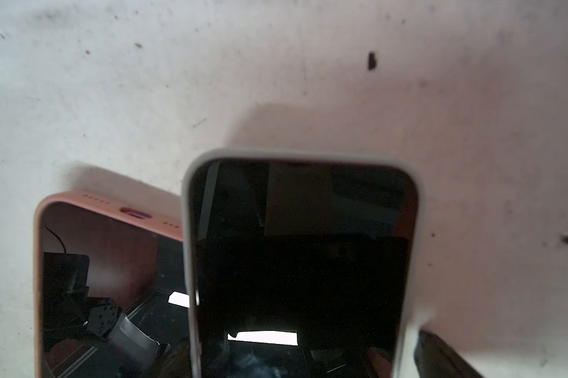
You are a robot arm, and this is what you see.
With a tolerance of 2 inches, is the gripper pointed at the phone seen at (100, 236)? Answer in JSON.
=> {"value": false}
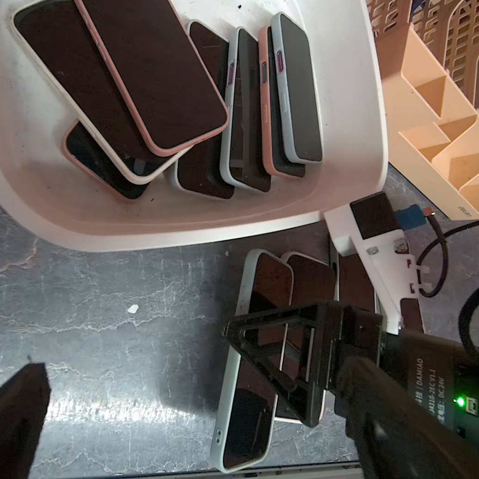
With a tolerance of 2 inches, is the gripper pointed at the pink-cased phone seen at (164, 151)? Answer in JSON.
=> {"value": true}
